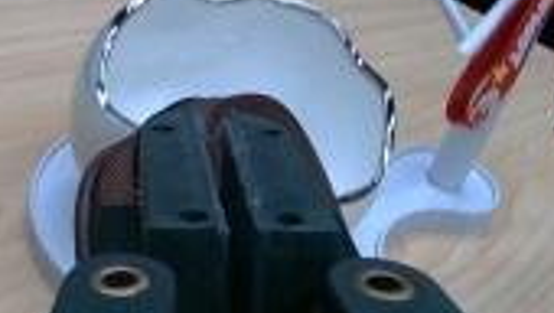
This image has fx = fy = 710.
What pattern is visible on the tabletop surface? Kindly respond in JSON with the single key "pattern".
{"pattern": "wood grain"}
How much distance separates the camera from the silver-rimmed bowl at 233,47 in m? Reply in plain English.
The silver-rimmed bowl at 233,47 is at a depth of 0.329 metres.
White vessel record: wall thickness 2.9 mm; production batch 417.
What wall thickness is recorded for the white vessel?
2.9 mm
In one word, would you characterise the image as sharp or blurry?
Blurry
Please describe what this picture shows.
A dark two-fingered gripper holds a brownish object in front of a white bowl-like vessel with a shiny silver rim, beside a white stand with a red strap, on a light wood-grain surface.
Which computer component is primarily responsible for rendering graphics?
The graphics processing unit (GPU)
